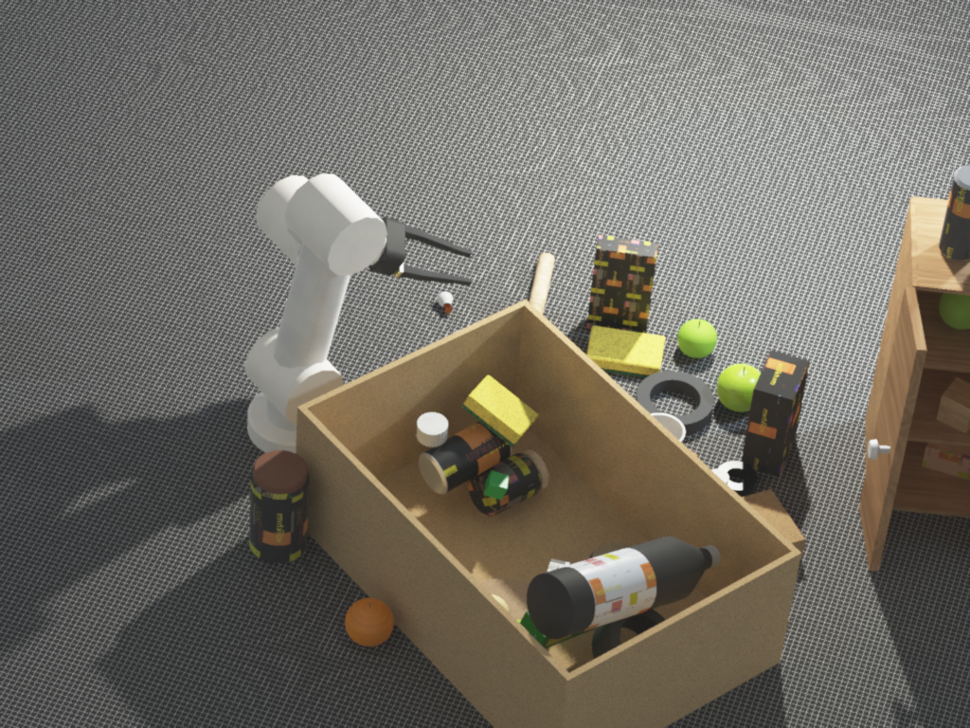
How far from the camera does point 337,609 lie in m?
4.475

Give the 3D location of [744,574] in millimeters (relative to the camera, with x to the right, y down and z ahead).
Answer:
(356, 289, 4430)

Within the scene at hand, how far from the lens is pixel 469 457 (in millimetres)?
4552

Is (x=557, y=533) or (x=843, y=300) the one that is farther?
(x=843, y=300)

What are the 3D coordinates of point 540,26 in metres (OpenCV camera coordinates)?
(0.094, -0.572, 5.470)

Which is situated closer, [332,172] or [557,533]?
[557,533]

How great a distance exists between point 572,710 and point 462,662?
0.226m

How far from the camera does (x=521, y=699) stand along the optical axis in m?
4.242

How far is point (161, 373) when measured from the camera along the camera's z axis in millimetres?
4793

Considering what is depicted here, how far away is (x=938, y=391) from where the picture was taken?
4659 mm

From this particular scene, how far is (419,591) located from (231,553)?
1.060 feet

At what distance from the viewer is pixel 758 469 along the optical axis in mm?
4725

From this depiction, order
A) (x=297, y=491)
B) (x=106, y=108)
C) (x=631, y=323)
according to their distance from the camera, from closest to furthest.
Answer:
(x=297, y=491) < (x=631, y=323) < (x=106, y=108)

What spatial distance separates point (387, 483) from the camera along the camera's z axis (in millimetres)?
4655

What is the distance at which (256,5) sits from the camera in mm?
5460

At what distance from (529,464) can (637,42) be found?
3.622 ft

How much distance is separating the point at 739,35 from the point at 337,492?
4.668 feet
